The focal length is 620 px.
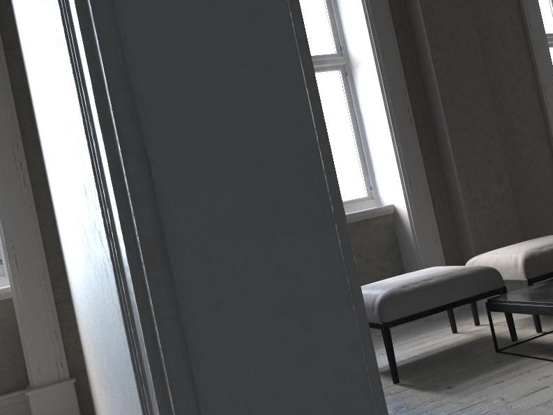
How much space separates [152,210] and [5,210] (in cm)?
334

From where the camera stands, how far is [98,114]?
0.61m

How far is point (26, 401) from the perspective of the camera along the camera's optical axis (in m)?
3.74

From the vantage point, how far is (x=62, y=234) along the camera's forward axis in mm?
2958

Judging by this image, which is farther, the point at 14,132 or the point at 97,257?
the point at 14,132

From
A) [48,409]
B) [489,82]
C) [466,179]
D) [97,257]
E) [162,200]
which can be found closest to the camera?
[162,200]

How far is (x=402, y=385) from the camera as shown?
310 centimetres

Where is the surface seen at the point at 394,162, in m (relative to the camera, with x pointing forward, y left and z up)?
(4.58, -0.88, 0.33)

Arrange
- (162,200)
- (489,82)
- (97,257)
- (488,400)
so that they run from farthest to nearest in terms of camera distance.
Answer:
(489,82) → (488,400) → (97,257) → (162,200)

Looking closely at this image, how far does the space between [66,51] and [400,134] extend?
373 cm

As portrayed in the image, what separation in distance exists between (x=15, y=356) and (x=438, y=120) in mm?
3266

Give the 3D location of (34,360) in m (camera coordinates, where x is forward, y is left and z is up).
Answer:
(3.58, 1.36, -0.86)

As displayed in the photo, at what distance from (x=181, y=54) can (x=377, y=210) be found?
415cm

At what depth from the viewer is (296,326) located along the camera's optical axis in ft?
1.95

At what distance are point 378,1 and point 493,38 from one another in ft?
3.61

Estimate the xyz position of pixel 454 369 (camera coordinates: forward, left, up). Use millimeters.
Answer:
(3170, -925, -842)

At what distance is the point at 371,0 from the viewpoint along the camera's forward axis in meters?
4.59

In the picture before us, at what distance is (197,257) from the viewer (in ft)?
1.87

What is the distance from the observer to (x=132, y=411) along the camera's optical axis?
3.90 feet

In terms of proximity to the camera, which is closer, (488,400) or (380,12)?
(488,400)

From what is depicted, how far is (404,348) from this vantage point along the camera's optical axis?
3857mm

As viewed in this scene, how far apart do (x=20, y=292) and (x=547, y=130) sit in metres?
4.17

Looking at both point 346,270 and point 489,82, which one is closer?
point 346,270
